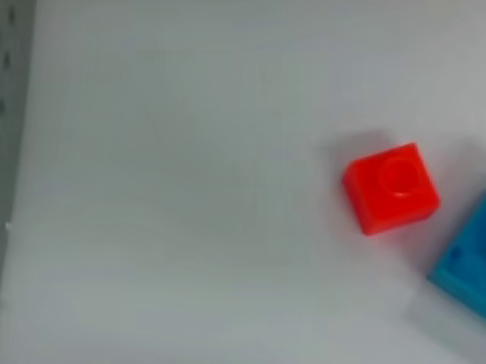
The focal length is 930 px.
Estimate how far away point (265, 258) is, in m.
0.210
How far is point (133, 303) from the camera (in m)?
0.209
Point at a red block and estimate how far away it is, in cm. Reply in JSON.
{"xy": [389, 188], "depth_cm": 20.3}
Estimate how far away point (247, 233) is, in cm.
21.1
